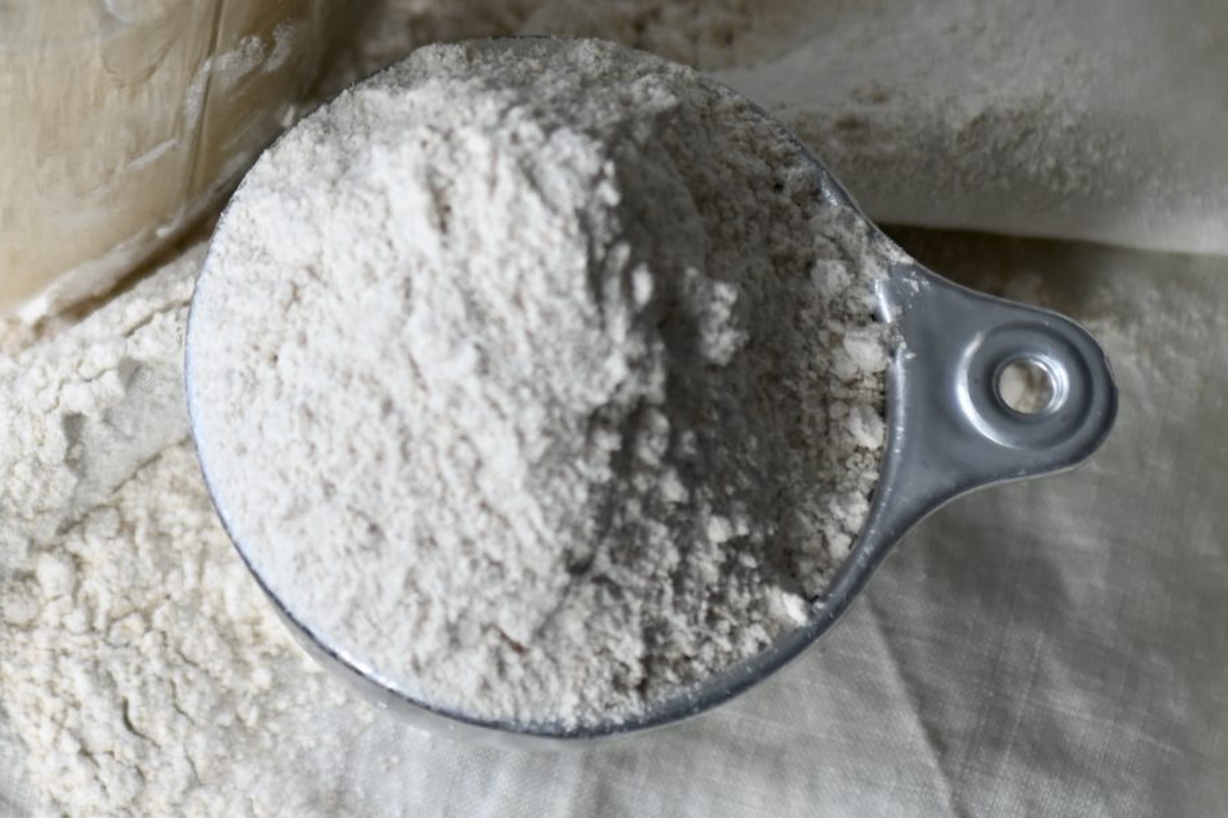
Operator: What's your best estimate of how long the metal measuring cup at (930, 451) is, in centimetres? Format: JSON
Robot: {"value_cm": 9.7}
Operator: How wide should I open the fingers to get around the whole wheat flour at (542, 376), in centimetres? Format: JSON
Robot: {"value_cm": 7.9}
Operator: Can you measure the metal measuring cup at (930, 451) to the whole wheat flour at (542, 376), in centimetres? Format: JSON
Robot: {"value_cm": 4.9}
